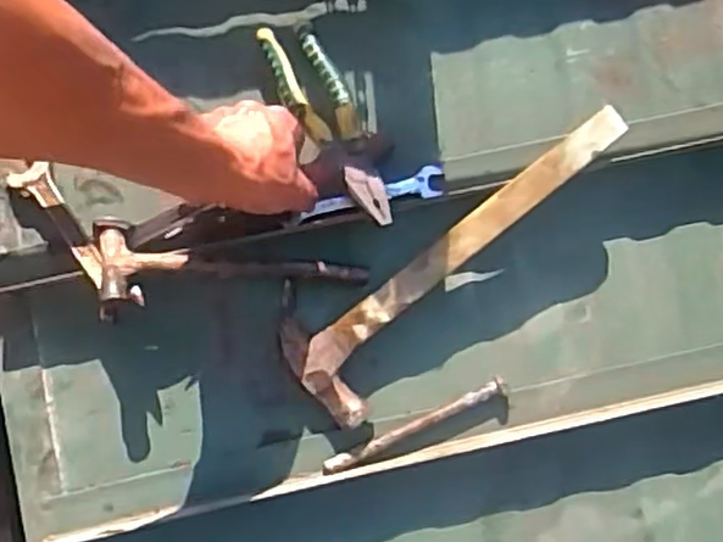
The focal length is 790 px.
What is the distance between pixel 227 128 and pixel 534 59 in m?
0.293

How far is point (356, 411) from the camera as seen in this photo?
63.1 centimetres

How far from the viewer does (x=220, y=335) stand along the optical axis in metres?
0.666

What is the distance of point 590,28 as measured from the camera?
0.678 metres

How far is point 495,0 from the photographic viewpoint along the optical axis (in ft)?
2.216

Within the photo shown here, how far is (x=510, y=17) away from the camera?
67.6 centimetres

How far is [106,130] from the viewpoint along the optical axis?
412 mm

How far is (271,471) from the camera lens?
64.3 centimetres

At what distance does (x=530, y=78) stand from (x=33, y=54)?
445mm

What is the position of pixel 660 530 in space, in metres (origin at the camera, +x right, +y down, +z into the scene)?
(0.250, 0.218, 0.658)

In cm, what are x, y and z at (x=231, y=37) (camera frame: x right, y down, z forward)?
(-11.0, -19.7, 66.2)

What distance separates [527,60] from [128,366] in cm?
42.5

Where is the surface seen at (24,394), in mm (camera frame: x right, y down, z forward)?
(-274, 100, 646)

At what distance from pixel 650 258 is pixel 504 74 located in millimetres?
202

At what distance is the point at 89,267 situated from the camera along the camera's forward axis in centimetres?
61.0

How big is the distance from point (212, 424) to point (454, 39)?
0.385m

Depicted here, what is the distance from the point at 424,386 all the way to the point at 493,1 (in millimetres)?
334

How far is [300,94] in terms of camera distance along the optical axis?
0.633 meters
